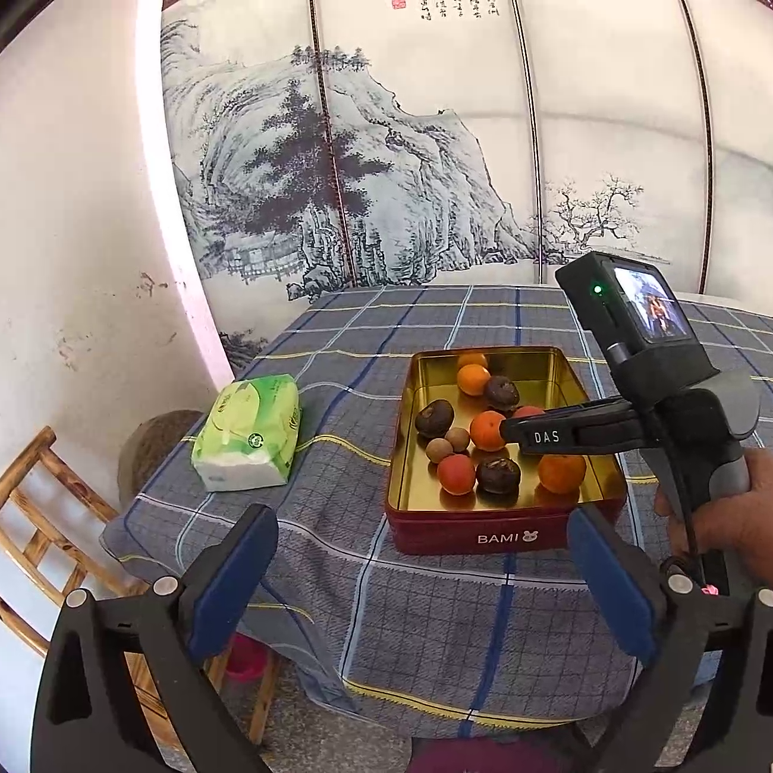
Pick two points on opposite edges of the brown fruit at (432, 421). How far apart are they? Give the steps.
True size ≈ 4.2 cm
Opposite edges: (420, 434), (450, 404)
Size in pixels = √((450 - 420)² + (434 - 404)²) = 42 px
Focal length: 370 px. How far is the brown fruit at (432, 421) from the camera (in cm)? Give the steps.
Depth = focal length × true size / size in pixels = 370 × 4.2 / 42 = 37.0 cm
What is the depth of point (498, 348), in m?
0.42
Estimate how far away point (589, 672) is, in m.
0.17
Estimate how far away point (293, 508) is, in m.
0.28
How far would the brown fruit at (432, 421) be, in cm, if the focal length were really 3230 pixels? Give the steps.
Depth = focal length × true size / size in pixels = 3230 × 4.2 / 42 = 323.0 cm
